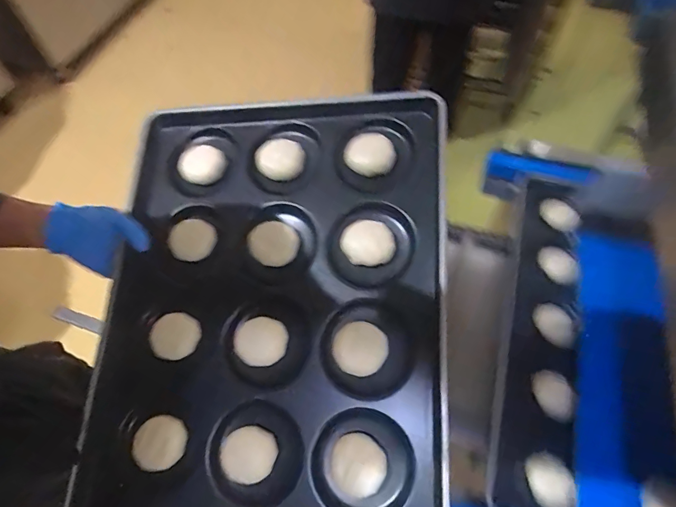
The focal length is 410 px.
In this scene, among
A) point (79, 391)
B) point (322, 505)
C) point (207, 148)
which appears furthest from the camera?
point (207, 148)

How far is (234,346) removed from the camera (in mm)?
462

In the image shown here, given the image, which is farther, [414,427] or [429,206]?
[429,206]

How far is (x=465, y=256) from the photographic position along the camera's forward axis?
2.674ft

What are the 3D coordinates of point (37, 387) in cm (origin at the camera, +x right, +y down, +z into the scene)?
(-32.1, 14.4, 43.3)

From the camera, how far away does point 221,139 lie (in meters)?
0.550

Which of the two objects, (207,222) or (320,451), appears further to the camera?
(207,222)

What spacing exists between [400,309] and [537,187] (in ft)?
1.781

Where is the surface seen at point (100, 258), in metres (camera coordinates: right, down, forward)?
(-0.298, 0.006, 0.507)

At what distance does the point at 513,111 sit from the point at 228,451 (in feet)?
6.604

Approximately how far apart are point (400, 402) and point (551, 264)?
0.455 meters

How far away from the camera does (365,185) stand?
0.498m

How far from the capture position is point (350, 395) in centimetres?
43.1

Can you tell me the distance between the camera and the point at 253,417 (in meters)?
0.446

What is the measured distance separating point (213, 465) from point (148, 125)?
44.3 cm

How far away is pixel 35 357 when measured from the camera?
464mm

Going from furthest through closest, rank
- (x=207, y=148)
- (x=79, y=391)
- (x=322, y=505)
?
(x=207, y=148) > (x=79, y=391) > (x=322, y=505)

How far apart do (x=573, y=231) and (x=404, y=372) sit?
487 millimetres

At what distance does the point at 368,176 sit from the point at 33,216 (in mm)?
403

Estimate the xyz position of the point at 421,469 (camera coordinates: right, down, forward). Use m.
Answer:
(0.083, 0.215, 0.404)

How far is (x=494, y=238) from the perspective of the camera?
772mm

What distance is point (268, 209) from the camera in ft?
1.675

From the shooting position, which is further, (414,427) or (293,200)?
(293,200)
